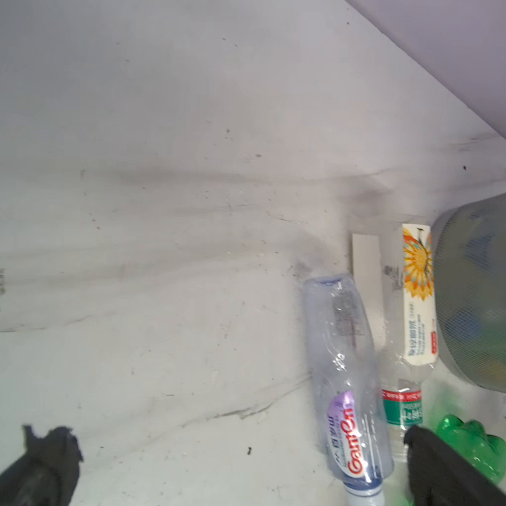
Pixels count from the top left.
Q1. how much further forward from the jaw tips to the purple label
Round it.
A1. 12 centimeters

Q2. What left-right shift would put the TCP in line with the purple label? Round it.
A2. right 8 centimeters

